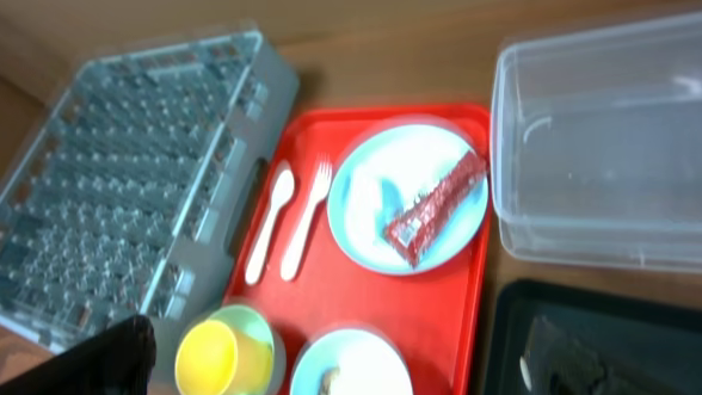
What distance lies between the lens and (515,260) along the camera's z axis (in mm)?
388

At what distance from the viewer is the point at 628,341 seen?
0.33 metres

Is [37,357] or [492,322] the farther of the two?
[37,357]

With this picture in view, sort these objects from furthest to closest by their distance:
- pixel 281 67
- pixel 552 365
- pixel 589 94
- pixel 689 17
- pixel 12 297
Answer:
pixel 12 297, pixel 281 67, pixel 589 94, pixel 689 17, pixel 552 365

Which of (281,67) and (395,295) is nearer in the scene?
(395,295)

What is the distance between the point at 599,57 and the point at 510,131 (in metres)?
0.11

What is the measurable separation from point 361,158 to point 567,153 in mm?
232

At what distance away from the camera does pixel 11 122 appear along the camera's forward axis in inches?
32.64

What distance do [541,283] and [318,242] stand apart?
0.824ft

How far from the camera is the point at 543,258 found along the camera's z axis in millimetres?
376

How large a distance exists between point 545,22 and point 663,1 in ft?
0.39

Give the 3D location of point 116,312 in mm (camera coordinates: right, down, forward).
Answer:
(-335, 163, 541)

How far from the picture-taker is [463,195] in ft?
1.37

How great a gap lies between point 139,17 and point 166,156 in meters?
0.29

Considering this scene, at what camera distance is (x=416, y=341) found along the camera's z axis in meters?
0.39

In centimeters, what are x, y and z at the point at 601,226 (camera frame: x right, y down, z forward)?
(18.9, 2.2, 29.6)

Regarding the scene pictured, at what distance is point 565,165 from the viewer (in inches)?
15.97

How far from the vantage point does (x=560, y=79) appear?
39.1 cm

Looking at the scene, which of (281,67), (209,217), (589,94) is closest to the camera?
(589,94)

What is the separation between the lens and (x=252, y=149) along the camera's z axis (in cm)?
54.7

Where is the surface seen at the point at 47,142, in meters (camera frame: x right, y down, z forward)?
(-0.591, -0.107, 0.727)

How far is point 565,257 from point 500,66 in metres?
0.19

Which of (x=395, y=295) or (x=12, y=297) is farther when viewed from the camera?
(x=12, y=297)
